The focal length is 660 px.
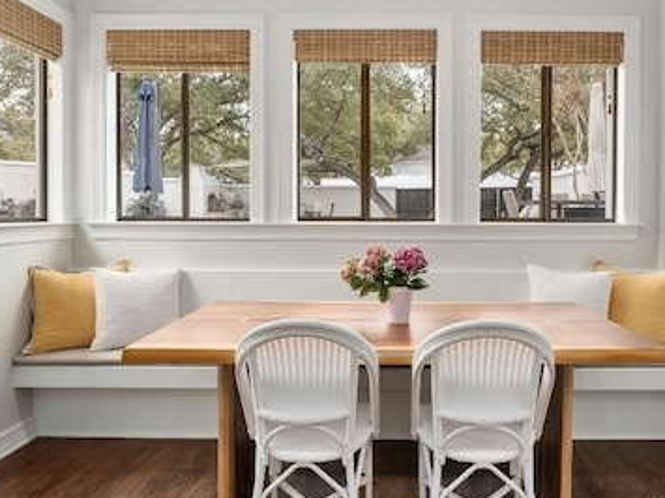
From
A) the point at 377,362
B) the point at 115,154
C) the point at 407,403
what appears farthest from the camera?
the point at 115,154

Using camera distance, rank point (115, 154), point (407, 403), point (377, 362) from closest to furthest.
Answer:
point (377, 362) < point (407, 403) < point (115, 154)

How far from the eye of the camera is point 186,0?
391cm

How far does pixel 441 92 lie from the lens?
12.5ft

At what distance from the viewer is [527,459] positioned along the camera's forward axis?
2.08m

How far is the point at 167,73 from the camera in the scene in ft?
13.3

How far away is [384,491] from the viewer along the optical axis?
2873 mm

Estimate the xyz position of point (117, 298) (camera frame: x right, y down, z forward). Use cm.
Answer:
(-114, 26, 364)

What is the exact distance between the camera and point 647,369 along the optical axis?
3.23 m

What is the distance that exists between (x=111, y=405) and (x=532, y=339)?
2502 mm

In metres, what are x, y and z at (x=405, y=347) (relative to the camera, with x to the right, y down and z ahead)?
(0.25, 0.33, 2.23)

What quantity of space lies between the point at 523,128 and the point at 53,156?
276 centimetres

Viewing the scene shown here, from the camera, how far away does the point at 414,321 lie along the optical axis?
2731 mm

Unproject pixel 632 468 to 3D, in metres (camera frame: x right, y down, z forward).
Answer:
(1.43, 1.05, 3.04)

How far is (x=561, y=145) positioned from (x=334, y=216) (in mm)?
1447

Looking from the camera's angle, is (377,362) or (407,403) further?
(407,403)

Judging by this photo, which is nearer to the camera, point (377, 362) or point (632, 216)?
point (377, 362)

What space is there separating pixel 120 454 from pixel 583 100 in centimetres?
325

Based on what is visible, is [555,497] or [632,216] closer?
[555,497]

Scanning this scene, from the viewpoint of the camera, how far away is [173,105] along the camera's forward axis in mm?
4062

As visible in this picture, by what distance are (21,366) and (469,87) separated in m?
2.84

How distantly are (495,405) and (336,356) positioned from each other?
1.76 feet

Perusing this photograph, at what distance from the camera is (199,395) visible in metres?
3.62
